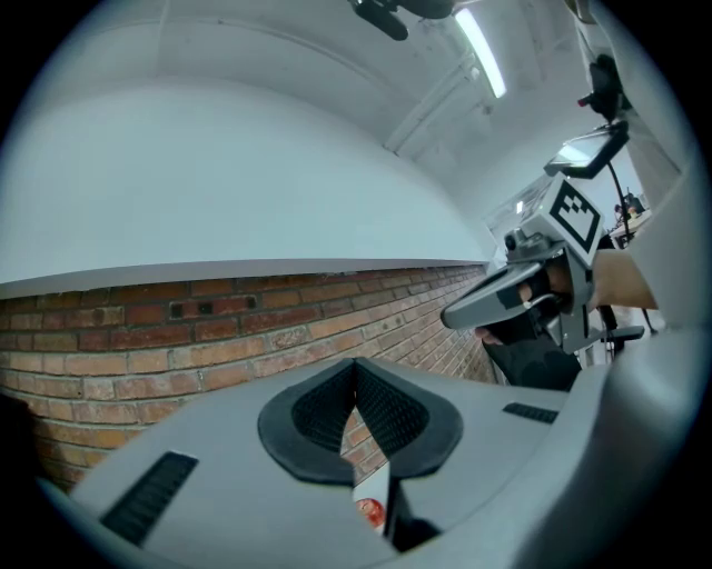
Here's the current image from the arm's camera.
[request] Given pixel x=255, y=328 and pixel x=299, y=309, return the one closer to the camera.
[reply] pixel x=255, y=328
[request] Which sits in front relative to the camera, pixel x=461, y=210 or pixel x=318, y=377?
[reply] pixel x=318, y=377
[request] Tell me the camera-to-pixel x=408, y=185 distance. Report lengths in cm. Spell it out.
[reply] one hundred twenty-three centimetres
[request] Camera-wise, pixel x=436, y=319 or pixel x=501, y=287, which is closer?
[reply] pixel x=501, y=287
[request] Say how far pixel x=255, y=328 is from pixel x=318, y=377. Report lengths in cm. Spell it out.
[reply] thirty-nine centimetres
